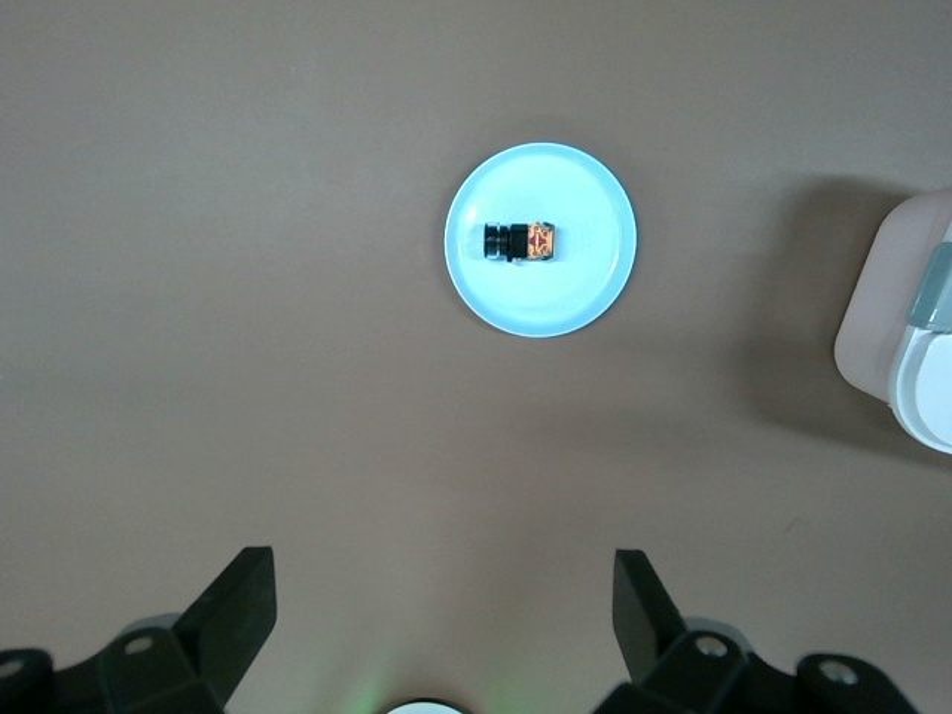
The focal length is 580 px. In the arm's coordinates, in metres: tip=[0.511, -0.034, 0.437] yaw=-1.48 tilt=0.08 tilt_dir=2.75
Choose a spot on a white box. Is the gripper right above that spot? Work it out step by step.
White box: at (911, 319)
Going straight down, the gripper lands at: (486, 355)
Offset right in the picture ≈ 0.327 m
Offset up in the picture ≈ 0.045 m
Picture right, in the arm's axes = (cos(yaw), sin(yaw)) = (cos(-1.48), sin(-1.48)) = (0.091, -0.996)
Picture up, in the arm's axes = (-sin(yaw), cos(yaw)) = (0.996, 0.091)
Move = offset right · picture right + offset up · picture up = 0.327 · (0.091, -0.996) + 0.045 · (0.996, 0.091) = (0.075, -0.322) m
Goal = tip + move = (0.511, -0.034) + (0.075, -0.322) = (0.586, -0.356) m
Length of the move = √(0.075² + (-0.322)²) = 0.331 m
Lined up (within 0.02 m)? 0.331 ≥ 0.02, so no
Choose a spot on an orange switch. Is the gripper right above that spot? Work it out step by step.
Orange switch: at (521, 240)
Going straight down, the gripper lands at: (486, 355)
Offset right in the picture ≈ 0.036 m
Offset up in the picture ≈ 0.115 m
Picture right, in the arm's axes = (cos(yaw), sin(yaw)) = (cos(-1.48), sin(-1.48)) = (0.091, -0.996)
Picture up, in the arm's axes = (-sin(yaw), cos(yaw)) = (0.996, 0.091)
Move = offset right · picture right + offset up · picture up = 0.036 · (0.091, -0.996) + 0.115 · (0.996, 0.091) = (0.118, -0.025) m
Goal = tip + move = (0.511, -0.034) + (0.118, -0.025) = (0.629, -0.059) m
Length of the move = √(0.118² + (-0.025)²) = 0.121 m
Lined up (within 0.02 m)? 0.121 ≥ 0.02, so no
